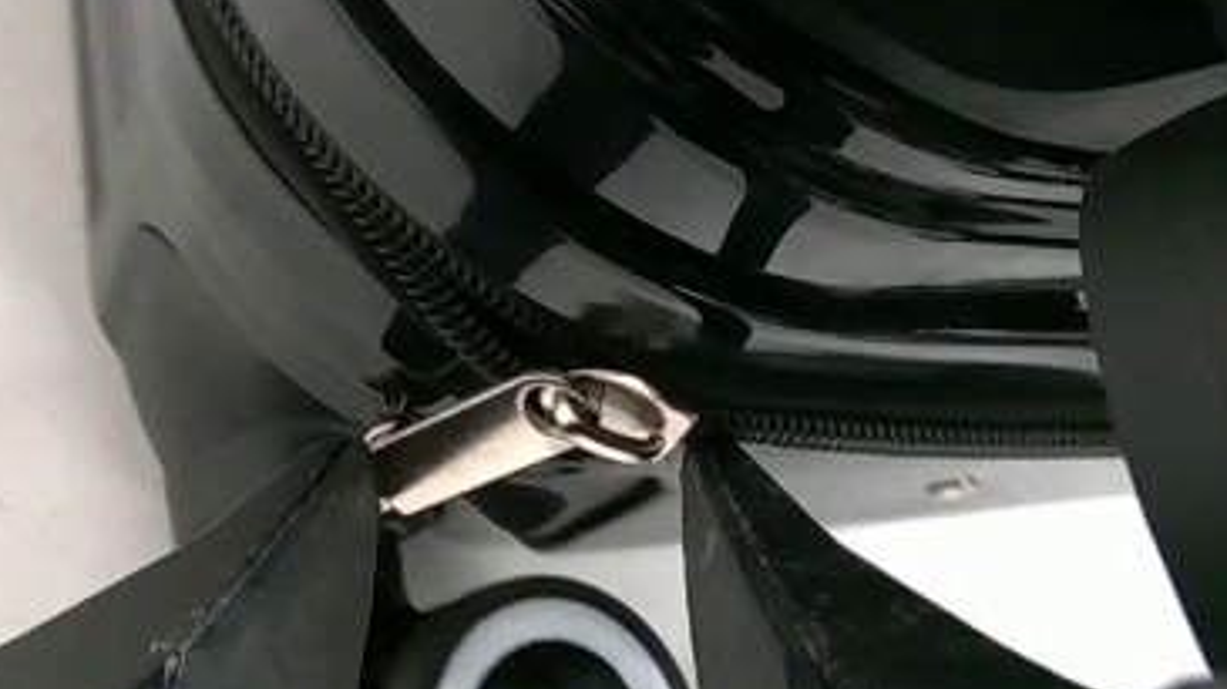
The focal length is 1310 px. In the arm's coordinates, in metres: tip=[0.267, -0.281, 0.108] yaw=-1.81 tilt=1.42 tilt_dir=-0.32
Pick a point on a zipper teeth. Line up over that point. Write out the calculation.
Zipper teeth: pixel (452, 300)
Going straight down, the gripper lands at: (521, 448)
Error right in the picture ≈ -0.009 m
Error up in the picture ≈ 0.018 m
Picture right, in the arm's axes = (cos(yaw), sin(yaw)) = (cos(-1.81), sin(-1.81)) = (-0.237, -0.972)
Picture up, in the arm's axes = (-sin(yaw), cos(yaw)) = (0.972, -0.237)
Move = error right * picture right + error up * picture up = -0.009 * (-0.237, -0.972) + 0.018 * (0.972, -0.237) = (0.020, 0.004) m
Goal = tip + move = (0.267, -0.281) + (0.020, 0.004) = (0.287, -0.277) m
Distance to move = sqrt(0.020^2 + 0.004^2) = 0.02040 m
Already lined up (within 0.02 m)? 0.02040 >= 0.02, so no
